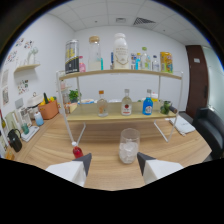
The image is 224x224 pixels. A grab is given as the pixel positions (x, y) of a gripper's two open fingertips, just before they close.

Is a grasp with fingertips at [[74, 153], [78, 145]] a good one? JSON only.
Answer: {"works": true}

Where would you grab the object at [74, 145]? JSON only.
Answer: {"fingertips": [[71, 150], [80, 147]]}

